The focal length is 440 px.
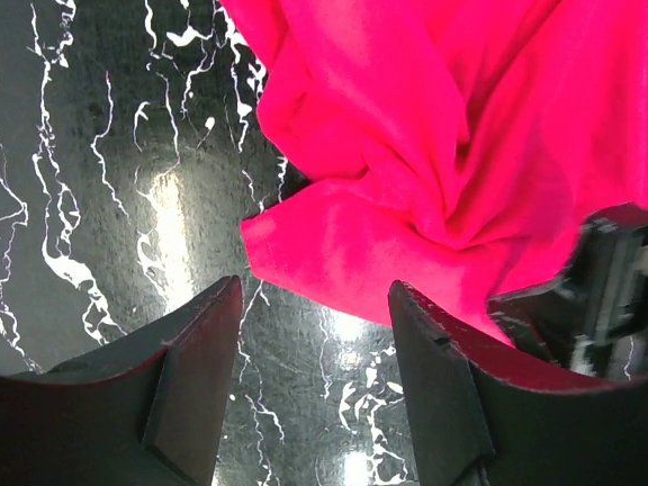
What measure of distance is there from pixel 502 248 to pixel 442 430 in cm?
17.7

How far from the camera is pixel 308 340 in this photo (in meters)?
0.288

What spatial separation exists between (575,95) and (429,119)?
99mm

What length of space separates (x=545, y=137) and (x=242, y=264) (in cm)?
19.4

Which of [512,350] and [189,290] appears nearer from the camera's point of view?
[512,350]

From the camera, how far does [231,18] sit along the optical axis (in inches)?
9.25

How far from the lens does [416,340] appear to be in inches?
4.55

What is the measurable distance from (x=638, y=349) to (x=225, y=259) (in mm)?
210

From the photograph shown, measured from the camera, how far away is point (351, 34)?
0.672 feet

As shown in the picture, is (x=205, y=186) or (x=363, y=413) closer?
(x=205, y=186)

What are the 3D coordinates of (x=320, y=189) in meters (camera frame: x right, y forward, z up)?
(-0.002, 0.244, 0.030)

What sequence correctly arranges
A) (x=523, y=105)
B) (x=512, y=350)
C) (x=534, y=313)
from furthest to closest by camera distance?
1. (x=523, y=105)
2. (x=534, y=313)
3. (x=512, y=350)

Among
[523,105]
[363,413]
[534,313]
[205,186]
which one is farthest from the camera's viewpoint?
[363,413]

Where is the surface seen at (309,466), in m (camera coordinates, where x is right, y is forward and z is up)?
(-0.010, 0.308, -0.157)

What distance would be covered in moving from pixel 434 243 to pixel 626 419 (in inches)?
8.17

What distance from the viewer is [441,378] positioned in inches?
3.68

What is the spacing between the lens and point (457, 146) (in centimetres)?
23.9

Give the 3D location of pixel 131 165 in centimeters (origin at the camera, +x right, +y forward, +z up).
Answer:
(-11.2, 25.2, 4.5)

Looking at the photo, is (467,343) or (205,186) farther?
(205,186)

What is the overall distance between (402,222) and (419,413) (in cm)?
14.6

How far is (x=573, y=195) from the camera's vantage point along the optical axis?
260 millimetres

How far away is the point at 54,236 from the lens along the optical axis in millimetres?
256

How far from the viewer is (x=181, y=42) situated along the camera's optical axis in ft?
0.790
